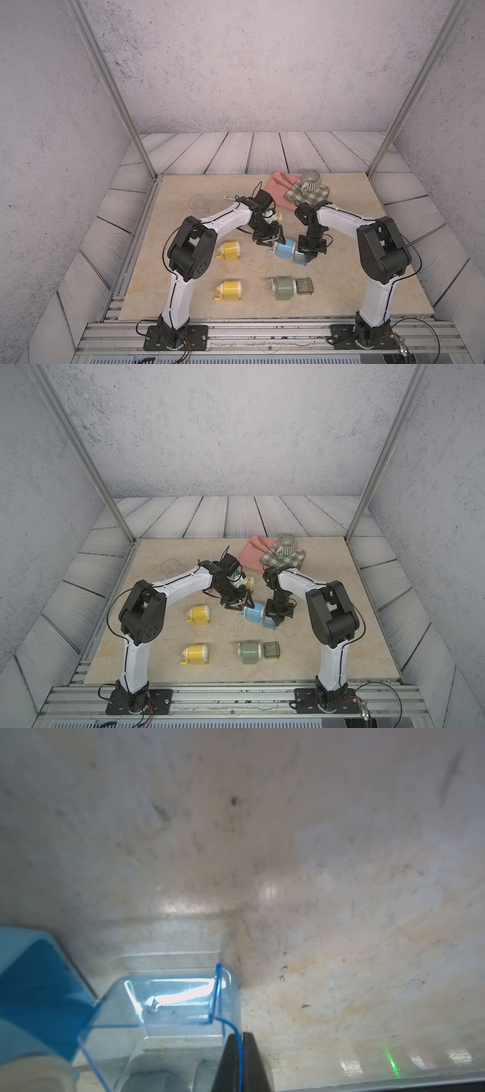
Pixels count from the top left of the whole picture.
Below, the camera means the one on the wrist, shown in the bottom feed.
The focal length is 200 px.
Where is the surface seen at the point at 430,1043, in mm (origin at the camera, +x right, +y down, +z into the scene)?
(142, 94, 151)

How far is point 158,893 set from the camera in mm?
69

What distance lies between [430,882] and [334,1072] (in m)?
0.197

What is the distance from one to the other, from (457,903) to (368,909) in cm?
3.2

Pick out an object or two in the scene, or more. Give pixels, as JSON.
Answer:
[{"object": "tray", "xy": [174, 1005]}]

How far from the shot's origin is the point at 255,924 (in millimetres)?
78

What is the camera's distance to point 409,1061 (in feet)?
0.577

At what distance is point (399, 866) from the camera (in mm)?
65

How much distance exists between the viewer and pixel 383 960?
0.302ft

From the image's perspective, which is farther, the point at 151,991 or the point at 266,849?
the point at 151,991

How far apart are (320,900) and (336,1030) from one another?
0.352 ft

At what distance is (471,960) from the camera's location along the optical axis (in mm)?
93

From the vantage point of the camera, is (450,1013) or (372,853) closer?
(372,853)

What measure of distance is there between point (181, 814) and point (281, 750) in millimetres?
28

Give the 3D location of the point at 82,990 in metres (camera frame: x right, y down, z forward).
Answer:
(-0.075, 0.035, 0.094)

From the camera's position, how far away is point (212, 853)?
6.1cm

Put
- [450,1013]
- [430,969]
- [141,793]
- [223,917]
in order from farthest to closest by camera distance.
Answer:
[450,1013] > [430,969] > [223,917] > [141,793]

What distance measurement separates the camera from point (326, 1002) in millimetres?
114
